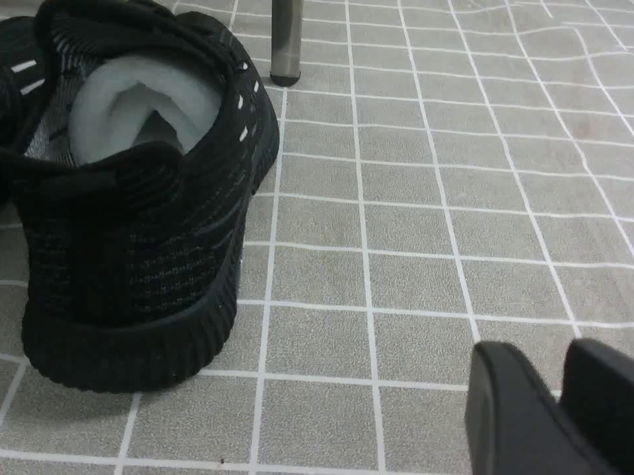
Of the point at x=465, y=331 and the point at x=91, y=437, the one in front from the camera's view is the point at x=91, y=437.
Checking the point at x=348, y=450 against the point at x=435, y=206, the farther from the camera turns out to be the point at x=435, y=206.
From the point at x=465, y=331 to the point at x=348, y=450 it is 3.5 inches.
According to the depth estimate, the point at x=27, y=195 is 8.4 inches from the camera.
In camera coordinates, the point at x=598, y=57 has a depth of 20.8 inches.
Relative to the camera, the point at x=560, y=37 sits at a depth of 21.8 inches.
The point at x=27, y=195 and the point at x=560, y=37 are 19.6 inches apart.
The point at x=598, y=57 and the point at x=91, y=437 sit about 19.6 inches from each other.
